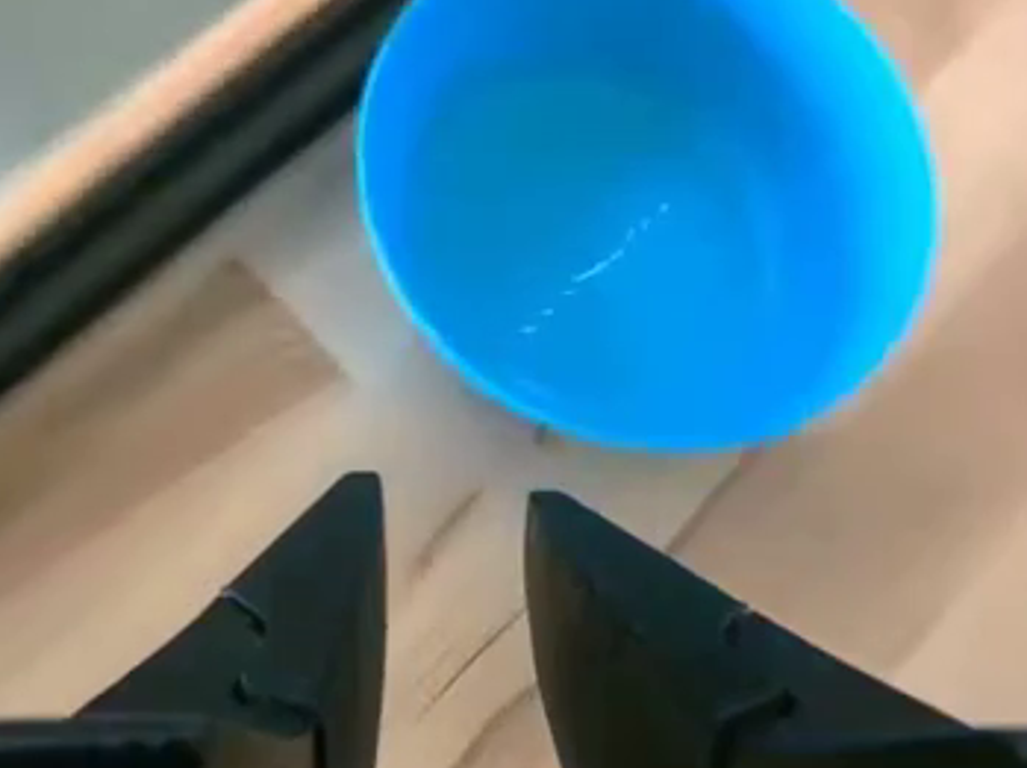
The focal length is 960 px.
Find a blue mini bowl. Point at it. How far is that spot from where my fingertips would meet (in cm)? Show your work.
Where the fingertips would meet: at (461, 528), depth ≈ 11.0 cm
Blue mini bowl: at (648, 172), depth ≈ 23.4 cm
Forward = object depth − fingertip depth = 23.4 − 11.0 = 12.4 cm
Right of the fingertips ≈ 5.8 cm
Down from the fingertips ≈ -6.6 cm
Distance = √(forward² + right² + down²) = √(12.4² + 5.8² + (-6.6)²) = 15.2 cm
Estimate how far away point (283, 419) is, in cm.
22.0
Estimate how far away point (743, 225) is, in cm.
22.8
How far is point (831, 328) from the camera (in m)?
0.198
